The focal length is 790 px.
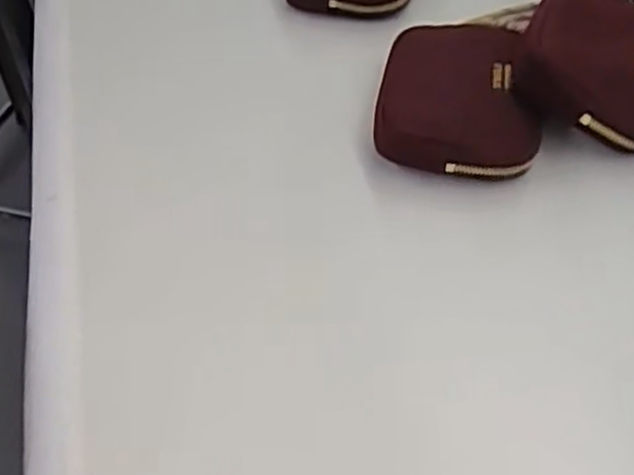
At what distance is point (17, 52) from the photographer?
3.789 ft

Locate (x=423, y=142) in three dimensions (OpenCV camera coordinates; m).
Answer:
(0.052, -0.046, 0.383)

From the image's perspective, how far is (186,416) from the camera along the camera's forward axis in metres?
0.47

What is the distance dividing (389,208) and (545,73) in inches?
4.09

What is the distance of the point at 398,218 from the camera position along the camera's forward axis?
0.41 m

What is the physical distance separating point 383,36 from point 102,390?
27.8 centimetres

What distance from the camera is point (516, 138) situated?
1.261ft

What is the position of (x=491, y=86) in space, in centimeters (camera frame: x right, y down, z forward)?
(8.9, -7.8, 40.3)

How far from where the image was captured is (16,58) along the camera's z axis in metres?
1.18

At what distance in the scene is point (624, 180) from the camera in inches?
15.30

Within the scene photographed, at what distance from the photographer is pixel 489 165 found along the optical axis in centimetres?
38.2

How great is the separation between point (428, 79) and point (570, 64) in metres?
0.07

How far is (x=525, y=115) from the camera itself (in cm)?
39.1

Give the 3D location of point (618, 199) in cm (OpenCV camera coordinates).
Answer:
(14.4, -1.8, 37.8)

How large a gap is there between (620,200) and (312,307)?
0.17 metres

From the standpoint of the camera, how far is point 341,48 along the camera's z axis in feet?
1.61
